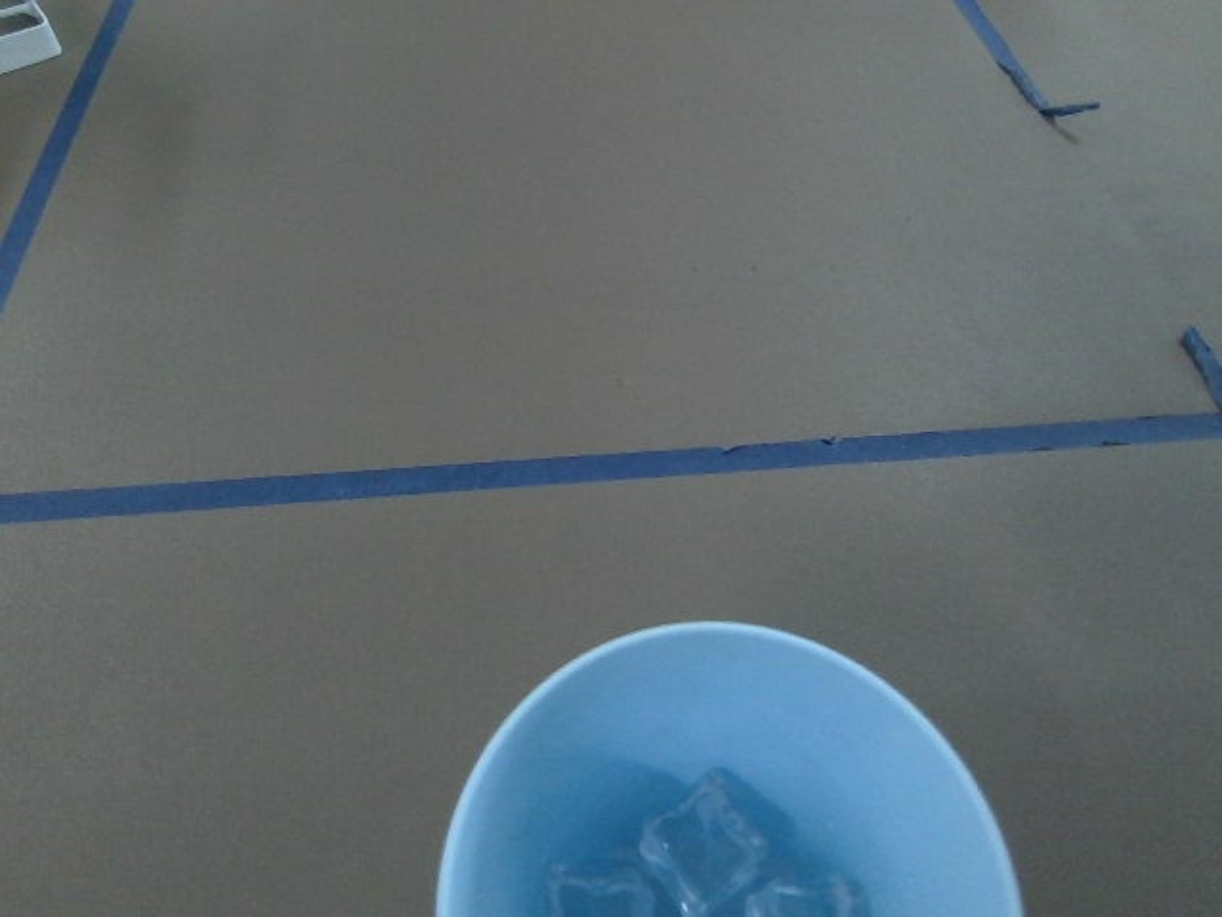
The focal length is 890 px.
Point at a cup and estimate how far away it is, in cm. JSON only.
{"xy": [726, 765], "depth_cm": 16.3}
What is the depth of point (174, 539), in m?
0.244
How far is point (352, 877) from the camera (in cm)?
19.5
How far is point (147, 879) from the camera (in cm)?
19.4
